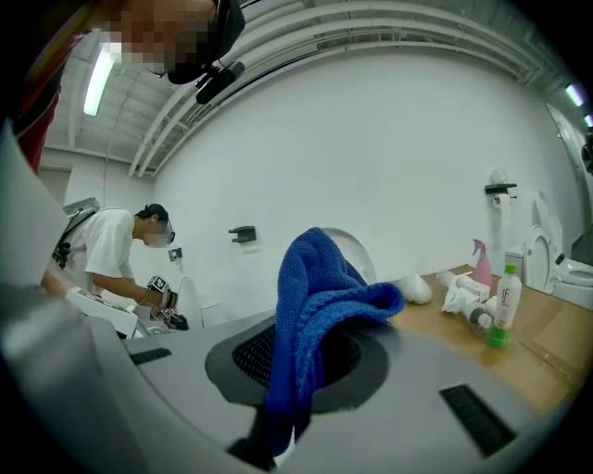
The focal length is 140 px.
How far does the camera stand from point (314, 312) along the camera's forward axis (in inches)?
3.02

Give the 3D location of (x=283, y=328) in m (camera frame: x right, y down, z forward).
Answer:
(-0.009, 0.054, 0.075)

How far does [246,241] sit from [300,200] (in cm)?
50.9

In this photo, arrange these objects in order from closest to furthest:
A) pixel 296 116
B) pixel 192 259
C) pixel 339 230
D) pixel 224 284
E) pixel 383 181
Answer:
pixel 339 230, pixel 383 181, pixel 296 116, pixel 224 284, pixel 192 259

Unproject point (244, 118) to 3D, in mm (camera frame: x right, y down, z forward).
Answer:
(-539, -1184, 1075)

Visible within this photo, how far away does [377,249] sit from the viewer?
28.54 inches

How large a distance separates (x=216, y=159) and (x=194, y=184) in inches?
16.55

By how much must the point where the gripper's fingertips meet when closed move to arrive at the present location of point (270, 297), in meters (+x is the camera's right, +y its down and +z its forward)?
(-0.202, 0.381, 0.850)

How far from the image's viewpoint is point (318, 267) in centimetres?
9.7

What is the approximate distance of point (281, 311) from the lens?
79 mm

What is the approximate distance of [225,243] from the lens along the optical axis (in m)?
1.106

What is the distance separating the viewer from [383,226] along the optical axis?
0.714 m

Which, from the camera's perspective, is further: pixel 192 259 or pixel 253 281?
pixel 192 259

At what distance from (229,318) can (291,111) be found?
6.212 ft

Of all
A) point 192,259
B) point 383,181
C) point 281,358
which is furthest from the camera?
point 192,259

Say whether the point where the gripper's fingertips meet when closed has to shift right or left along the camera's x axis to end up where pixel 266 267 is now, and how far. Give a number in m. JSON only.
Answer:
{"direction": "left", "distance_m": 0.223}

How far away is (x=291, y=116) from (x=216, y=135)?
3.023ft

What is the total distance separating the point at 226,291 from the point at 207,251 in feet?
1.411

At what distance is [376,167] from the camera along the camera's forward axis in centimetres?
71.7

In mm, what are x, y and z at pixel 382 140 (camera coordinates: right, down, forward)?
(522, -614, 695)

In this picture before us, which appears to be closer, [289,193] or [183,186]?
[289,193]

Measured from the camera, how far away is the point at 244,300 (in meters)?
1.044

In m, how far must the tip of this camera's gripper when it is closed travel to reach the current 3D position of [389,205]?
0.822

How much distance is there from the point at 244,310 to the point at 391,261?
114.2 cm

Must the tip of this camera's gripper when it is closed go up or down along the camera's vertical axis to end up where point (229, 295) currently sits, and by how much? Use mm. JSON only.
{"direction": "down", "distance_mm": 458}

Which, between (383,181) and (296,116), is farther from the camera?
(296,116)

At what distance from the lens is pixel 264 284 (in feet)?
3.188
